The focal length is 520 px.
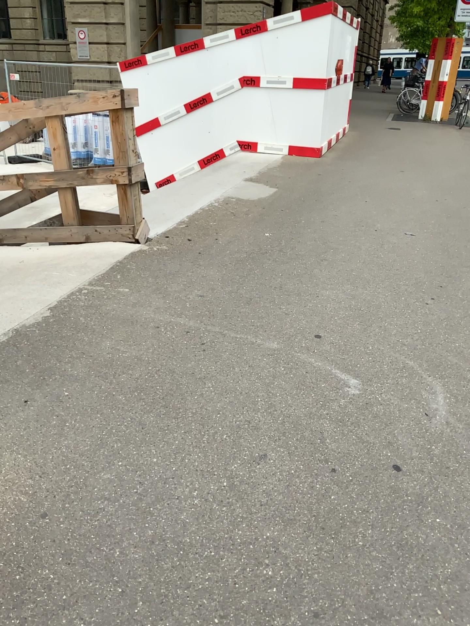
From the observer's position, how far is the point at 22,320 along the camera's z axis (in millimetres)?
2859

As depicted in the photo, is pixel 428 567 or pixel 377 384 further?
pixel 377 384

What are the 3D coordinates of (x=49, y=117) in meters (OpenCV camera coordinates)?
(-1.40, -1.45, 3.87)

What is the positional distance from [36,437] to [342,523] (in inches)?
46.5

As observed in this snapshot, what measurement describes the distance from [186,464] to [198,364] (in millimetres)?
696

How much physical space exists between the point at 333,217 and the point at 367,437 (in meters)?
3.10

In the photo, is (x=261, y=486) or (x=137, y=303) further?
(x=137, y=303)

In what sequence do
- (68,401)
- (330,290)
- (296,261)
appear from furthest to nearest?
(296,261)
(330,290)
(68,401)

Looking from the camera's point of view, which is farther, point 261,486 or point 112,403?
point 112,403

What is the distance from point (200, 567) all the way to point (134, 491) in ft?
1.25

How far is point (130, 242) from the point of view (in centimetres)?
411

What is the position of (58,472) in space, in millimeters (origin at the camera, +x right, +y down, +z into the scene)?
(-634, 575, 1854)

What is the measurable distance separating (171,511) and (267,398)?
74 centimetres

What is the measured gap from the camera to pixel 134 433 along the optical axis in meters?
2.06

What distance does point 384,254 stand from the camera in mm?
4074

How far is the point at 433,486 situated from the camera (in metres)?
1.87

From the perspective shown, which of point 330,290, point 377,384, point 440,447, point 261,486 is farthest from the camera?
point 330,290

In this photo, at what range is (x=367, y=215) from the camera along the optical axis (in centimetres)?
495

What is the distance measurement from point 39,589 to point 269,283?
2.36 metres

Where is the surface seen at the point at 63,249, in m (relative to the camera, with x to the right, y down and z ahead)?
(-1.33, -0.48, 3.99)

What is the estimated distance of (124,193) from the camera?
158 inches

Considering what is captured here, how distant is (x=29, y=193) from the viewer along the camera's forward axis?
4.26 meters

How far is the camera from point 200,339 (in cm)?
275
